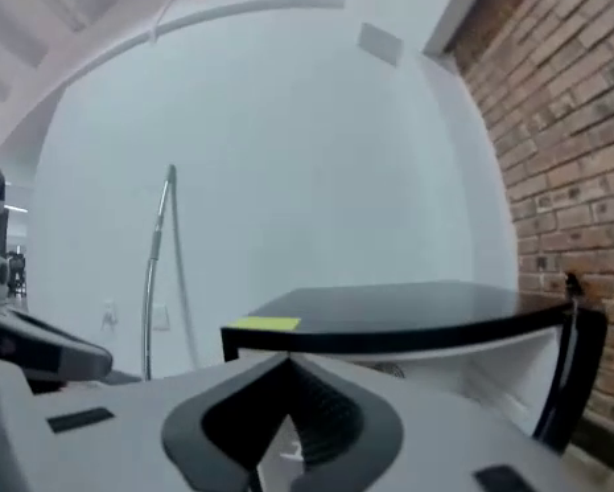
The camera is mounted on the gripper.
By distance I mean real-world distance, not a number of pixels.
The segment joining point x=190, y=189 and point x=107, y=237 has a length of 47 centimetres.
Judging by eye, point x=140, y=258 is 63 centimetres from the camera.
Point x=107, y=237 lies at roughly 63 centimetres from the camera.
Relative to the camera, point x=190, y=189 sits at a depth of 66 centimetres.
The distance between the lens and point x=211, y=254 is 64 centimetres.
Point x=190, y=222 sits 65 centimetres from the camera.
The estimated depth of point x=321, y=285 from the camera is 62 centimetres.
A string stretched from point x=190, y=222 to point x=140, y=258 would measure 27 centimetres.
